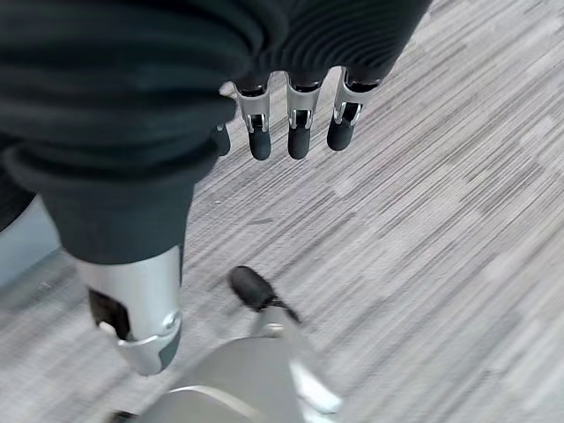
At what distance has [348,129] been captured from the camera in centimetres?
17.6

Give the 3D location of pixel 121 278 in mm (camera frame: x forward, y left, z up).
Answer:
(71, 38, -14)

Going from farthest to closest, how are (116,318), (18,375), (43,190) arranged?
(18,375) → (116,318) → (43,190)

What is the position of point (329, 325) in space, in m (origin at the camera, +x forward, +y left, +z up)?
(0.568, -0.125, -0.208)

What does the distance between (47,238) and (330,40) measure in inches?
23.86

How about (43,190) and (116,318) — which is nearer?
(43,190)

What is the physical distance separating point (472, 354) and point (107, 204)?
72.9cm

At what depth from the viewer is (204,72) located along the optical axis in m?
0.055

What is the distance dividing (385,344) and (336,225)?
263 mm

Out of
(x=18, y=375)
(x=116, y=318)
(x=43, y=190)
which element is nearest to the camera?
(x=43, y=190)

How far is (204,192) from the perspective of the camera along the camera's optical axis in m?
0.615

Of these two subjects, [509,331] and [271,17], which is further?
[509,331]

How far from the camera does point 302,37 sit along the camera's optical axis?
8.1 cm

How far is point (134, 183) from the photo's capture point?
0.056 meters

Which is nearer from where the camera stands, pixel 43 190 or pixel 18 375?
pixel 43 190

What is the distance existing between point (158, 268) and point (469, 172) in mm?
769

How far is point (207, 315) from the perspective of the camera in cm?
55.6

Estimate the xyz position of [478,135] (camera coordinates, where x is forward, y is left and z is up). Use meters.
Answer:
(0.666, -0.505, 0.214)

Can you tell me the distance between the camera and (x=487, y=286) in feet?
1.942

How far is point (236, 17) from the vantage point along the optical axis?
0.177 feet

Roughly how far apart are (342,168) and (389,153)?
11.9cm

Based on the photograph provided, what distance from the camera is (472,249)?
1.995ft

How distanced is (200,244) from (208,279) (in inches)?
3.01
